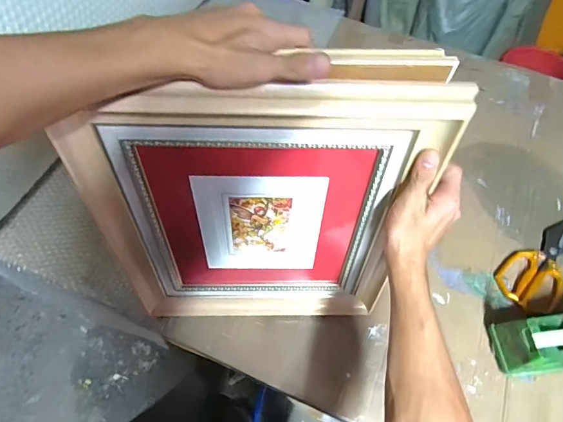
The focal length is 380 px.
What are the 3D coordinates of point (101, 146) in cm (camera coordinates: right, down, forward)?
(-16.7, -6.0, 35.5)

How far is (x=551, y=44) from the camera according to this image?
2.208 metres

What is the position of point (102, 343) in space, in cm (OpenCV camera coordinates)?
(-64.1, 47.5, 137.5)

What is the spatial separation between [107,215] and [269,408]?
108.4 cm

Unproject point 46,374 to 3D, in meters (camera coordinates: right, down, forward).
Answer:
(-0.808, 0.563, 1.320)

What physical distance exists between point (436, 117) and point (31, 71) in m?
0.296

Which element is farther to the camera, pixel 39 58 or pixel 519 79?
pixel 519 79

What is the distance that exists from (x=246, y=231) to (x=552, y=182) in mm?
682

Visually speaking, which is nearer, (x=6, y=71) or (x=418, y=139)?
(x=6, y=71)

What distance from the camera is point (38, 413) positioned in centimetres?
126.8

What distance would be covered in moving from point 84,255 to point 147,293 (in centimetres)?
16.9

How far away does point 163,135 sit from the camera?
350 mm

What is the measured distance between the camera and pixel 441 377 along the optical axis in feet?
1.099

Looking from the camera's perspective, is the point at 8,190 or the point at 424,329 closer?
the point at 424,329

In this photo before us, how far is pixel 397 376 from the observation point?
34.7 cm

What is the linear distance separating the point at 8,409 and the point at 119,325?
41.7 centimetres

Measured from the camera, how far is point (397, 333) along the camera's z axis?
361 millimetres

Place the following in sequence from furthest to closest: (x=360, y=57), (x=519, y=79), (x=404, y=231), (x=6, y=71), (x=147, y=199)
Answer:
(x=519, y=79) > (x=147, y=199) > (x=404, y=231) > (x=360, y=57) > (x=6, y=71)

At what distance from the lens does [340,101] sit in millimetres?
327

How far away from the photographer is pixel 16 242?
0.678 metres

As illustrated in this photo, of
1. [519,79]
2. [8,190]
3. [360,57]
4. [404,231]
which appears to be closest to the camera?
[360,57]

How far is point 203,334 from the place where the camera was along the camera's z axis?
60.8 centimetres

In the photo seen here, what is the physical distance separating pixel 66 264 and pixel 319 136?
53.9 centimetres
